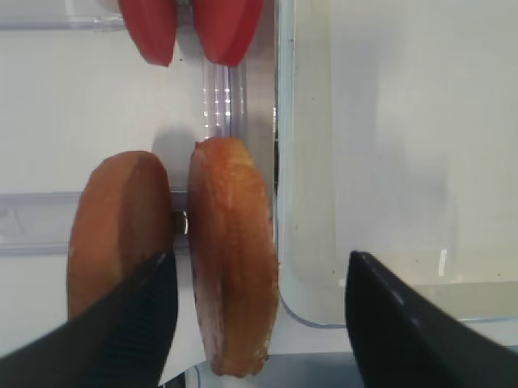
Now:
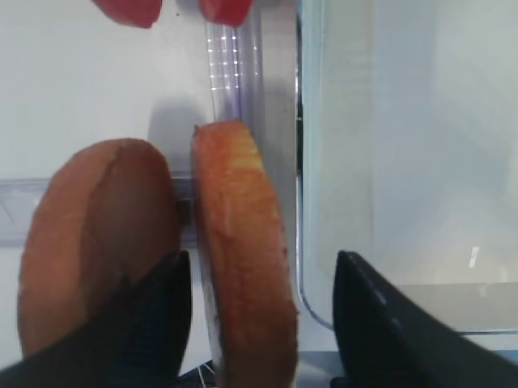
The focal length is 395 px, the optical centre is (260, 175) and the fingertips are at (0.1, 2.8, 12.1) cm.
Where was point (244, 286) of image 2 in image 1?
[241, 243]
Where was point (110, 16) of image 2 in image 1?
[142, 54]
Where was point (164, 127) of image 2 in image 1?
[165, 148]
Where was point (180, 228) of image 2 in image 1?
[173, 235]
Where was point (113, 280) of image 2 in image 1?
[136, 255]
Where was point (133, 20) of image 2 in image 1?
[158, 58]
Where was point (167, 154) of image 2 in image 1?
[168, 171]
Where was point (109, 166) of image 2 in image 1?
[134, 168]
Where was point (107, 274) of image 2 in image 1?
[132, 249]
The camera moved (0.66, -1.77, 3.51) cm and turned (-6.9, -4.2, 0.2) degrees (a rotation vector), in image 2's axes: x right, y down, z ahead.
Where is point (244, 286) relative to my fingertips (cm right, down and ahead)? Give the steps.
In image 1: (241, 243)
Lens distortion: small
Corrected for the turn = (241, 243) rotated by (6.9, 4.2, -0.2) degrees = (270, 195)
Parallax in y = 195 − 286 = -91 px
Pixels from centre = 195 − 175 = 20 px
Depth = (focal length × move down − pixels from centre × move ahead) ÷ parallax = (395 × (-1.77) − 20 × 3.51) ÷ (-91) = (-699.15 − 70.2) ÷ (-91) = -769.35 ÷ (-91) = 8.5 cm
Right of the camera = (x − centre x) × depth ÷ focal length = (244 − 260) × 8.5 ÷ 395 = -0.3 cm
Down from the camera = (y − centre y) × depth ÷ focal length = (286 − 175) × 8.5 ÷ 395 = 2.4 cm
Offset = (right, down, depth) − fingertips = (-0.3, 2.4, 8.5) − (0.1, 2.8, 12.1) = (-0.4, -0.4, -3.6) cm
Between the fingers? maybe
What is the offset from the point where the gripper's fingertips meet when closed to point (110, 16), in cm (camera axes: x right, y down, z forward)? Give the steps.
In image 1: (142, 54)
Lens distortion: small
Corrected for the turn = (142, 54) rotated by (6.9, 4.2, -0.2) degrees = (168, 3)
Parallax in x = 168 − 110 = 58 px
Pixels from centre = 168 − 260 = -92 px
Depth = (focal length × move right − pixels from centre × move ahead) ÷ parallax = (395 × 0.66 − (-92) × 3.51) ÷ 58 = (260.7 − (-322.92)) ÷ 58 = 583.62 ÷ 58 = 10.1 cm
Right of the camera = (x − centre x) × depth ÷ focal length = (110 − 260) × 10.1 ÷ 395 = -3.8 cm
Down from the camera = (y − centre y) × depth ÷ focal length = (16 − 175) × 10.1 ÷ 395 = -4.1 cm
Offset = (right, down, depth) − fingertips = (-3.8, -4.1, 10.1) − (0.1, 2.8, 12.1) = (-3.9, -6.9, -2.0) cm
Between the fingers? no
